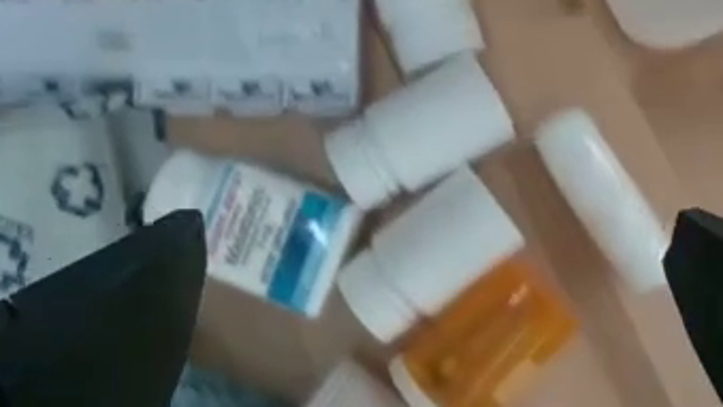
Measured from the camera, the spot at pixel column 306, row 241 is 277 mm away.
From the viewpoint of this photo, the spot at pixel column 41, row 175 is 284 mm away.
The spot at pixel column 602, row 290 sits 292 mm from the camera.
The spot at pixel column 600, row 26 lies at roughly 291 mm from the camera.
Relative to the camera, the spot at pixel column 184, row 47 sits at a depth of 298 mm.
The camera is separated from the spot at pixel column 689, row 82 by 285 mm.
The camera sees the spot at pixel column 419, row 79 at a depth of 282 mm.
